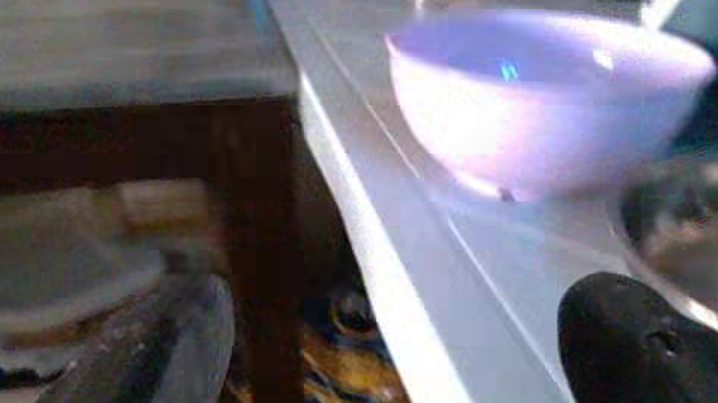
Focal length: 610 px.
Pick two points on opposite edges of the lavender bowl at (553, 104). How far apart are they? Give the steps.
Actual size ≈ 12.6 cm
Edge pixels: (399, 104), (694, 104)
Size in the image = 694 - 399 = 295 px
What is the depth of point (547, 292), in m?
0.243
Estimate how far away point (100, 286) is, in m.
0.875
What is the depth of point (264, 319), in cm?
61.7
